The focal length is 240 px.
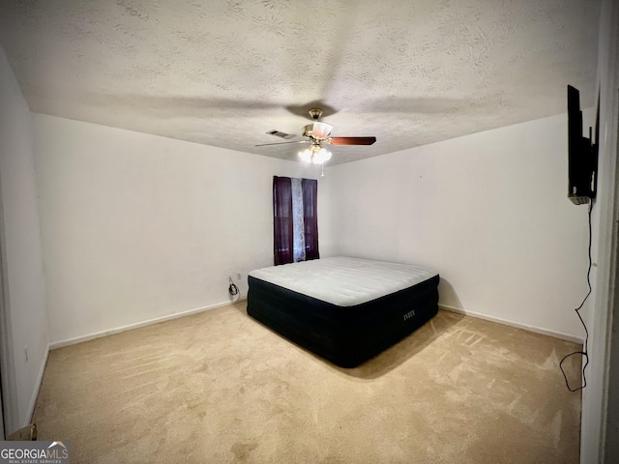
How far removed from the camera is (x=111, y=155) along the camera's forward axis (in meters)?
2.88

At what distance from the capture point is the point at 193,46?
1526 mm

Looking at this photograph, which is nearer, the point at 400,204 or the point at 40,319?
the point at 40,319

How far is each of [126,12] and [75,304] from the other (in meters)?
2.97

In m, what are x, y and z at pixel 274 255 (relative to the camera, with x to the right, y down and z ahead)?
(-0.66, 0.44, 4.47)

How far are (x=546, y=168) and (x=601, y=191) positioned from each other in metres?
2.46

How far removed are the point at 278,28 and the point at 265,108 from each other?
1.03m

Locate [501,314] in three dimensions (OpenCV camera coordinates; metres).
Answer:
(2.48, 1.07, 3.07)

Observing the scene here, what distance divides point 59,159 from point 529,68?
14.6ft

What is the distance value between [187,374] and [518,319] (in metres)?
3.78

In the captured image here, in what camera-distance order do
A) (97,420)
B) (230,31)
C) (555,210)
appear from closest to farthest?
(230,31) < (97,420) < (555,210)

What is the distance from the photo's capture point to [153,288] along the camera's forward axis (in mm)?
3207

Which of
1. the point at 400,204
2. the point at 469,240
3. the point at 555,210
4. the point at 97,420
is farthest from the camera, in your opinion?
the point at 400,204

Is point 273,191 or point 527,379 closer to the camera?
point 527,379

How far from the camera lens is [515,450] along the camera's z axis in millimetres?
1409

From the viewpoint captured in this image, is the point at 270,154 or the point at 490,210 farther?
the point at 270,154

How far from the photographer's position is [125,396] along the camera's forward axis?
188 centimetres

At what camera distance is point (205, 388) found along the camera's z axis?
1979mm

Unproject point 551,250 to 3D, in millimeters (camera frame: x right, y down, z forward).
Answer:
(2755, 214, 2711)

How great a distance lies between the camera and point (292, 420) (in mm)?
1641

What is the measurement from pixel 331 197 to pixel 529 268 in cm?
341

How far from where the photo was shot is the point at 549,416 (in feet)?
5.37

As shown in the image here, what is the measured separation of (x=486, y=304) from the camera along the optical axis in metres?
3.18
